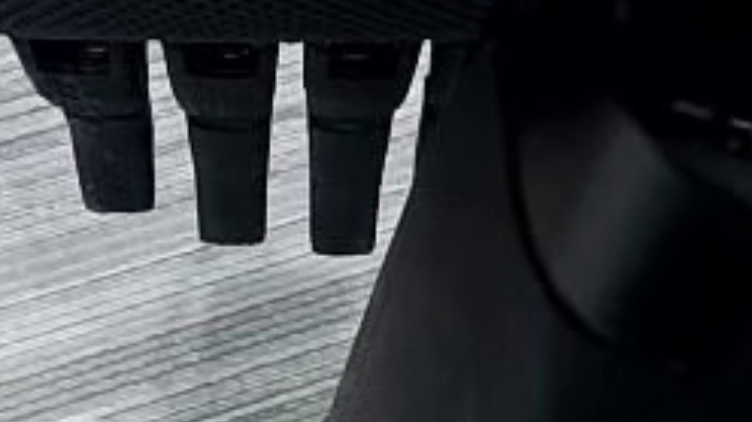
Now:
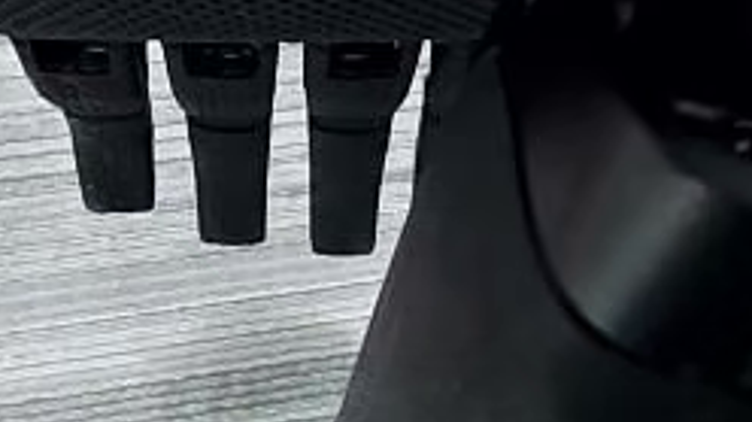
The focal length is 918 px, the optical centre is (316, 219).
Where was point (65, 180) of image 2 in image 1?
out of view
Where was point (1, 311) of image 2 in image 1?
out of view
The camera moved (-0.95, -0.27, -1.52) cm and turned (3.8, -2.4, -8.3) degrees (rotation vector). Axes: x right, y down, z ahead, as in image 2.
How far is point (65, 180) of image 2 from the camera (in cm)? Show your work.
Same point in image 1: out of view, so can't triangulate
Estimated depth ≈ 57.2 cm
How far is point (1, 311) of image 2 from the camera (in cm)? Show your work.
Same point in image 1: out of view, so can't triangulate
Estimated depth ≈ 55.4 cm
